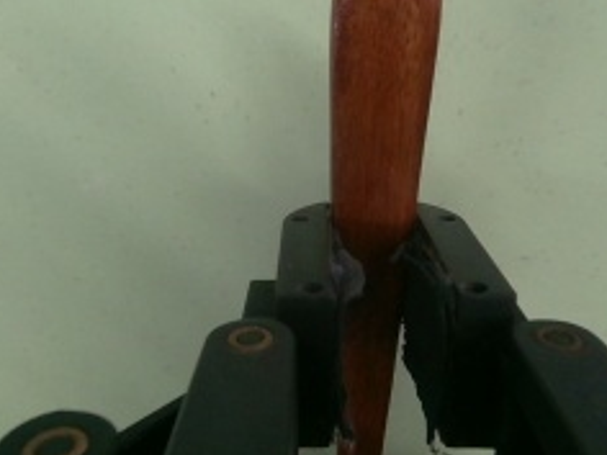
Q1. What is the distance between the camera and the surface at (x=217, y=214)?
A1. 142 millimetres

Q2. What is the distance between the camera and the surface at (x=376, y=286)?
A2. 95 millimetres

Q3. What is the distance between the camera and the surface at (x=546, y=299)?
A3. 131 millimetres

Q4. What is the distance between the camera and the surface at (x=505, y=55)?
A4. 128 millimetres

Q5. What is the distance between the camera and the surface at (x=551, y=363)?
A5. 66 millimetres

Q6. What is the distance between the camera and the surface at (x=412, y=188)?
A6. 90 millimetres

